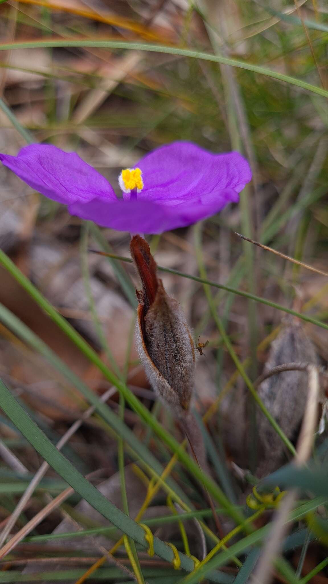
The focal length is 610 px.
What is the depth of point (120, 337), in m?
0.181
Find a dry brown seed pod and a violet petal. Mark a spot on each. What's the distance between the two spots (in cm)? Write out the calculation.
Dry brown seed pod: pixel (163, 335), depth ≈ 11.0 cm
Violet petal: pixel (190, 173), depth ≈ 12.8 cm
Offset in the image plane ≈ 3.3 cm
Depth offset = 12.8 − 11.0 = 1.8 cm
Total distance = √(offset in the image plane² + depth offset²) = √(3.3² + 1.8²) = 3.8 cm
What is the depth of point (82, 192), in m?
0.121
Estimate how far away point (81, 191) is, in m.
0.121
